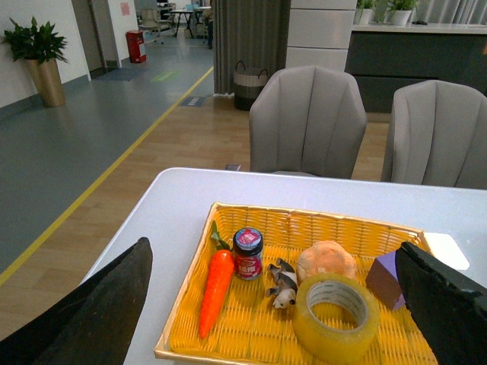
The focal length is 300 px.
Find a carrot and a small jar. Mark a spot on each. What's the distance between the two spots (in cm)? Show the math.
Carrot: pixel (222, 264), depth: about 47.9 cm
Small jar: pixel (247, 239), depth: about 46.3 cm
Difference in the image plane: about 5.8 cm
Depth difference = 47.9 - 46.3 = 1.6 cm
Total distance = sqrt(difference in the image plane^2 + depth difference^2) = sqrt(5.8^2 + 1.6^2) = 6.0 cm
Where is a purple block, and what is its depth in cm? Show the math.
Location: (381, 280)
Edge pixels: (378, 256), (388, 308)
Size in pixels = sqrt((388 - 378)^2 + (308 - 256)^2) = 53 px
Real size: about 7.9 cm
Depth = focal length * real size / size in pixels = 300 * 7.9 / 53 = 44.7 cm
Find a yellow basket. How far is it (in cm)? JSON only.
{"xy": [253, 332], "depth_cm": 42.4}
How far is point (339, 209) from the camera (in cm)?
69.8
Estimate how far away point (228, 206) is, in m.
0.559
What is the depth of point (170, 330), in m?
0.366
